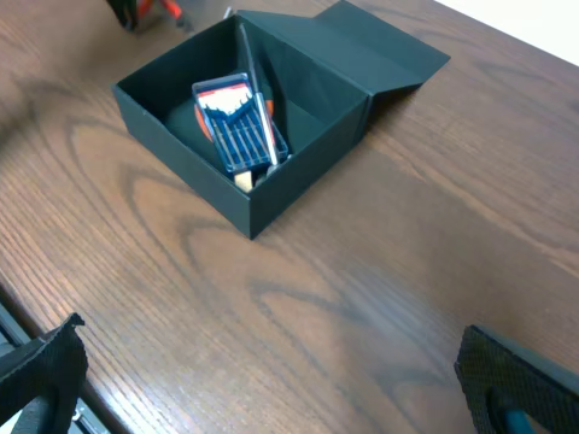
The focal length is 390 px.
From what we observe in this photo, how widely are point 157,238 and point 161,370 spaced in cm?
12.8

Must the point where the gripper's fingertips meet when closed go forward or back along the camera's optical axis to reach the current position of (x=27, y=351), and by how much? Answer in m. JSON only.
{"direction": "back", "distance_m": 0.021}

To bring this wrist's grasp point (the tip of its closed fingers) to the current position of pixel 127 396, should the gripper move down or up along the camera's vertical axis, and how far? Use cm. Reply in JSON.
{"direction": "down", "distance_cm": 11.3}

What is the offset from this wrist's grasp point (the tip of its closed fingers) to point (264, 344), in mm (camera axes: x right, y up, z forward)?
(-17, -78, 251)

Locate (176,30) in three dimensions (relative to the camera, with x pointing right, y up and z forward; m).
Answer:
(-0.164, 0.271, 0.557)

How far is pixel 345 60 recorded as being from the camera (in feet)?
1.533

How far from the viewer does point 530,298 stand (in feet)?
1.297

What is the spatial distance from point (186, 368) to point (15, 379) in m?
0.282

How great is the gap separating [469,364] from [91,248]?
14.52 inches

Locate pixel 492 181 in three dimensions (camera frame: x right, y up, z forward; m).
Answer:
(0.236, 0.042, 0.467)

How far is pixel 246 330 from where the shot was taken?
1.150 ft

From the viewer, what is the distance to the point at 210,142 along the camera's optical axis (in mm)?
453

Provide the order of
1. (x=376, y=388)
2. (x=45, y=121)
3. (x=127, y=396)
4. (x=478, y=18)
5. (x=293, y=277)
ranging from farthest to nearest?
(x=478, y=18)
(x=45, y=121)
(x=293, y=277)
(x=376, y=388)
(x=127, y=396)

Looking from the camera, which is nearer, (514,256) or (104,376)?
(104,376)

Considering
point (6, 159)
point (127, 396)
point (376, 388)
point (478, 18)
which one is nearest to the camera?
point (127, 396)

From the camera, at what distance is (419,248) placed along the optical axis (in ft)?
1.348

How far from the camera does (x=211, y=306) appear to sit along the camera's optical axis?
0.358 meters

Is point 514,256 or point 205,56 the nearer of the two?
point 514,256

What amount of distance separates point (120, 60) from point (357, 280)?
42.2cm

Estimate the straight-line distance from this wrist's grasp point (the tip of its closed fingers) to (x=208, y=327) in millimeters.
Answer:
270

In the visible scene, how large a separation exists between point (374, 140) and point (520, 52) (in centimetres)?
31.1

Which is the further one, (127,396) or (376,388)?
(376,388)

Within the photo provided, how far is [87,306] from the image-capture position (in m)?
0.346

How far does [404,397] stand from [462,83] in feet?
1.395

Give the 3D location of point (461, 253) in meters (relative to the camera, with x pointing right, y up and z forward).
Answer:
(0.177, -0.038, 0.413)

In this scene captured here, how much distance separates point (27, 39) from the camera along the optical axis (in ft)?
1.710

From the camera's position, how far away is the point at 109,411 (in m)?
0.306
